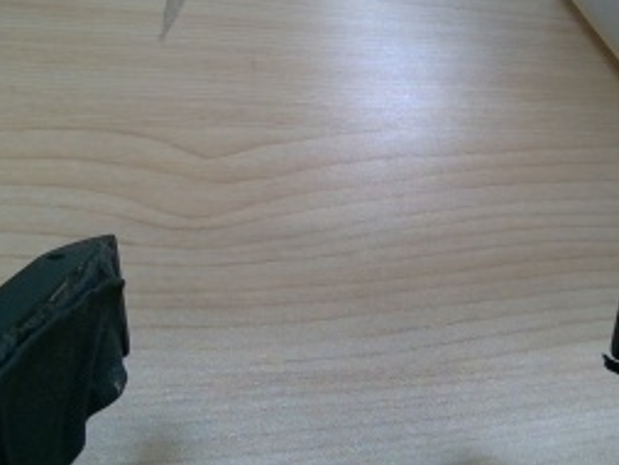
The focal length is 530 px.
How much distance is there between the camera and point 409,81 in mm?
204

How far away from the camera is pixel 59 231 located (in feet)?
0.471

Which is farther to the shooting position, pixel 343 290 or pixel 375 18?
pixel 375 18

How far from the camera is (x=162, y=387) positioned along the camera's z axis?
11.7 centimetres

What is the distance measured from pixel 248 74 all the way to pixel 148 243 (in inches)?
3.33

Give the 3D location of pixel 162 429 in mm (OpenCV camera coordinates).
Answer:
(-31, 42, 111)

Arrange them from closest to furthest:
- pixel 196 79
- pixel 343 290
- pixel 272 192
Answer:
pixel 343 290
pixel 272 192
pixel 196 79

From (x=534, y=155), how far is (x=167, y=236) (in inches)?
4.92

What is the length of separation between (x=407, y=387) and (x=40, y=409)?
0.081m

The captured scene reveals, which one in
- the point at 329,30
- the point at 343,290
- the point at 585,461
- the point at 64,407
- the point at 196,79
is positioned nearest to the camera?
the point at 64,407

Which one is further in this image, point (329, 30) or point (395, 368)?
point (329, 30)

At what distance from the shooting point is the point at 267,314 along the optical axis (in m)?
0.132

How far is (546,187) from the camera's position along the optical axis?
6.76 inches

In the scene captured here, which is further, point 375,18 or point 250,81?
point 375,18

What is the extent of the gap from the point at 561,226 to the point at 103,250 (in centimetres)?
13.4

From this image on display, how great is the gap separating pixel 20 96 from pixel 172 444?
131 millimetres

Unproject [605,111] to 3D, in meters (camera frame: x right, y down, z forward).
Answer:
(0.114, -0.047, 0.204)

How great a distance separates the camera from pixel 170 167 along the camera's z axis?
0.534ft

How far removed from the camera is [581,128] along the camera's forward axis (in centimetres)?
19.5

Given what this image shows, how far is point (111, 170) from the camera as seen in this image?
0.525 ft

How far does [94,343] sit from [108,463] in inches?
1.65

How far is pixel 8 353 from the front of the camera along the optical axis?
0.060 metres

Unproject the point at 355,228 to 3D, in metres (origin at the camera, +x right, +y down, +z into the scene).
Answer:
(0.013, -0.001, 0.153)
